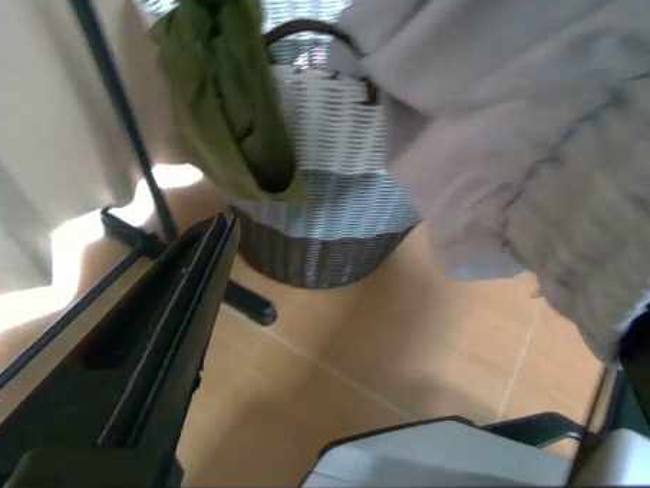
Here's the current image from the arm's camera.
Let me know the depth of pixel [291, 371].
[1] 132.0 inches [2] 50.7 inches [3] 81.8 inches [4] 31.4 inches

[4]

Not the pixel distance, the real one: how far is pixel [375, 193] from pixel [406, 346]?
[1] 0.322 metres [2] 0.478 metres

[1]

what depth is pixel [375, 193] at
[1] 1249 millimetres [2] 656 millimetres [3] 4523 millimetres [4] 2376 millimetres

[2]

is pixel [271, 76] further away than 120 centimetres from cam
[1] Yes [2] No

[2]

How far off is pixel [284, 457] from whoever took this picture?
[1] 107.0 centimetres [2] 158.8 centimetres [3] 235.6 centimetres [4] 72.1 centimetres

[4]

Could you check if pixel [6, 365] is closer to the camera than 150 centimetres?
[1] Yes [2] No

[1]

